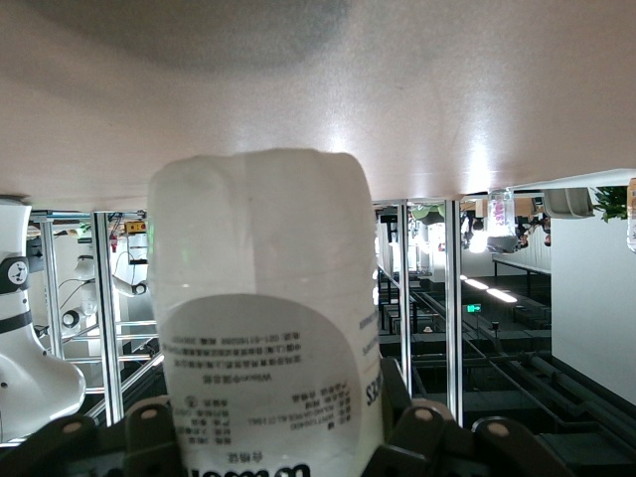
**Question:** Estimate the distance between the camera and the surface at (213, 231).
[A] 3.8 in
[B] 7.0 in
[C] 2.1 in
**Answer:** A

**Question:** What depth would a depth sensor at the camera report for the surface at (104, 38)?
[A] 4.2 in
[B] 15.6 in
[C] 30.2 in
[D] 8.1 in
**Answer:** A

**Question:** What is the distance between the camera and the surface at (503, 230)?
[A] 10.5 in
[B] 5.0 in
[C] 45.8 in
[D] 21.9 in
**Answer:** C

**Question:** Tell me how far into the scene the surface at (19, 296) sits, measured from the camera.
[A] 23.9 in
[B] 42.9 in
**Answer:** A

